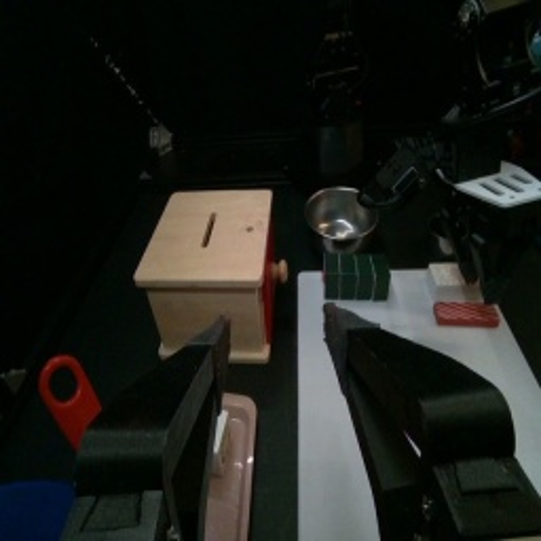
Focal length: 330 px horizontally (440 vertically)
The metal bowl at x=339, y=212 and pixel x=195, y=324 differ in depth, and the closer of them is pixel x=195, y=324.
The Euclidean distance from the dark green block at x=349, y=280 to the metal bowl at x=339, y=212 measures 18 centimeters.
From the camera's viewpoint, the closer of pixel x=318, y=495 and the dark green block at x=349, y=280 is pixel x=318, y=495.
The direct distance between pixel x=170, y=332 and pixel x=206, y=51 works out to 58 centimeters.
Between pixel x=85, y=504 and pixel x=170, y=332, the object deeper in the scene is pixel x=170, y=332.
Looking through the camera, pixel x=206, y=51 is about 79 centimeters away.
